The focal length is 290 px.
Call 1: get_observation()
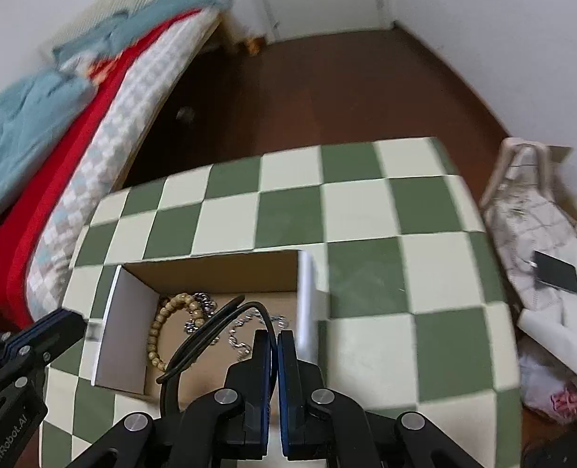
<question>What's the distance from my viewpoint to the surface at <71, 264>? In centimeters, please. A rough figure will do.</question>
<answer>37</answer>
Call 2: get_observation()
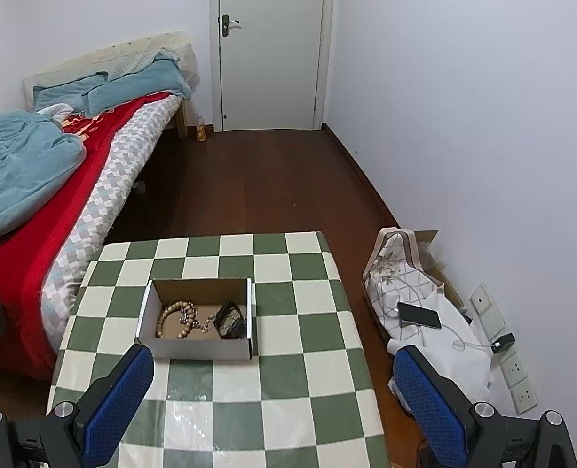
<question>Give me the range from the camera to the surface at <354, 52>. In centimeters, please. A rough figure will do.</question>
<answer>164</answer>
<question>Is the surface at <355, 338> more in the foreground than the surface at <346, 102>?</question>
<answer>yes</answer>
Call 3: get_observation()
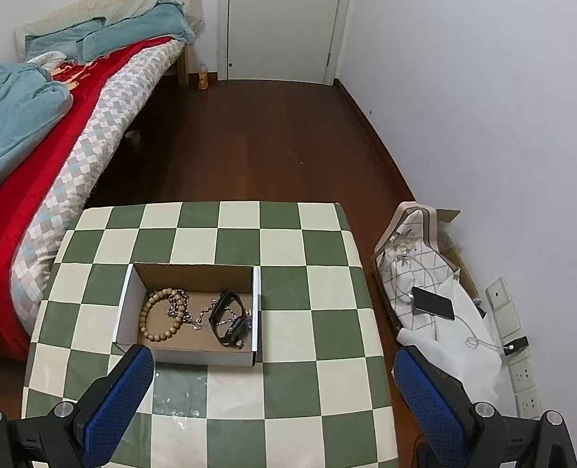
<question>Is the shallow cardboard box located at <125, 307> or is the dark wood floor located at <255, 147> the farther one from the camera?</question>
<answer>dark wood floor</answer>
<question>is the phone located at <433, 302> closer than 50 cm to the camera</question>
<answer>no</answer>
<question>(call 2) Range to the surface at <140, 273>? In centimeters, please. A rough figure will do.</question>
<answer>57</answer>
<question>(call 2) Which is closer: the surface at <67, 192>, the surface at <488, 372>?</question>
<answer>surface at <488, 372></answer>
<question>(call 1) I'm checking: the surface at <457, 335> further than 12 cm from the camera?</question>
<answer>yes</answer>
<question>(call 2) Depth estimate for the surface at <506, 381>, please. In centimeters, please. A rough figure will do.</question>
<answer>61</answer>
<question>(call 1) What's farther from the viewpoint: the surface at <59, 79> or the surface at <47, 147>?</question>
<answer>surface at <59, 79></answer>
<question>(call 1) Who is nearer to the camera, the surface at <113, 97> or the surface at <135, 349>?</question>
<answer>surface at <135, 349></answer>
